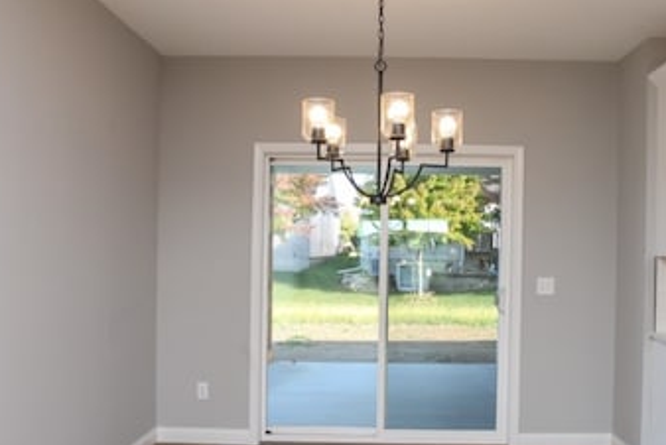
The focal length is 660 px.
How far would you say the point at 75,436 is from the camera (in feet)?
11.4

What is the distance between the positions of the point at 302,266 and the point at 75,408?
1799 millimetres

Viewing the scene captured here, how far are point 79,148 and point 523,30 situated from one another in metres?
2.55

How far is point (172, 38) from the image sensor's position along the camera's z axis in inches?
170

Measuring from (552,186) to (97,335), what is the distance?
3007mm

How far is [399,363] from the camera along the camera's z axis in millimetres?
4682

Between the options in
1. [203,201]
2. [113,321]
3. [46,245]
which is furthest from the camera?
[203,201]

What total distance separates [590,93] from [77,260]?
3375 millimetres

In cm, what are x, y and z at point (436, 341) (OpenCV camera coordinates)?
(74, 85, 465)

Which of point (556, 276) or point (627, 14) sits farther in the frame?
point (556, 276)

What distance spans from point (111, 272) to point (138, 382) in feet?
2.79

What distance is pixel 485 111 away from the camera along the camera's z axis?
451cm

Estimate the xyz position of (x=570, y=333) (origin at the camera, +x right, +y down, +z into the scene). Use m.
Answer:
(1.63, 0.76, 4.40)

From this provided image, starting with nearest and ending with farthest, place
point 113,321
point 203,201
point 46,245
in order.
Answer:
point 46,245 → point 113,321 → point 203,201

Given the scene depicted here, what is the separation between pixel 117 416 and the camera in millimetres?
4009

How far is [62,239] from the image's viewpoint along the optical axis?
334 centimetres

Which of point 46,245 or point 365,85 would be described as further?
point 365,85

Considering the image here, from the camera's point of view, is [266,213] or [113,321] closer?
[113,321]

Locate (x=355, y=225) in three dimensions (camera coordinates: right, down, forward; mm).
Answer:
(171, 25, 4726)

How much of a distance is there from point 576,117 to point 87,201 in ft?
10.3

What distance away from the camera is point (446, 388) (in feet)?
15.3

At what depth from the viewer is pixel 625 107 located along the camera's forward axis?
14.1 ft

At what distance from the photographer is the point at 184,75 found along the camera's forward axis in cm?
469
